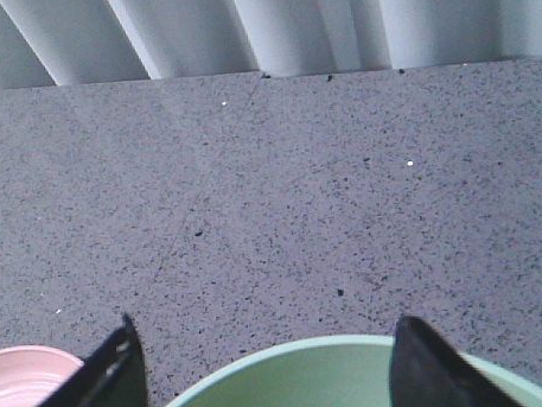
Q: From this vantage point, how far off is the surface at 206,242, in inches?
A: 16.9 inches
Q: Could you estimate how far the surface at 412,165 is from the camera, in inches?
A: 16.4 inches
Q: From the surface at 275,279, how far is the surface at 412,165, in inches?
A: 5.1 inches
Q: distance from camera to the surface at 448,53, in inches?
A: 19.5 inches
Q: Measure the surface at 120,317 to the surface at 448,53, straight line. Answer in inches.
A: 13.4 inches
